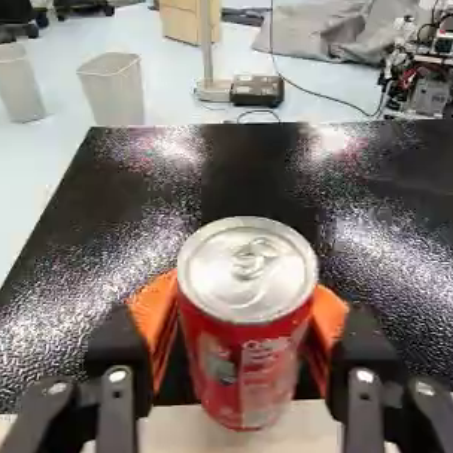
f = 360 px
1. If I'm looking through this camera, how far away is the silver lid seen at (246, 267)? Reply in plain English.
Roughly 14.6cm from the viewpoint.
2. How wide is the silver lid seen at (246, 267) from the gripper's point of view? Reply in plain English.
That'd be about 5.6cm.
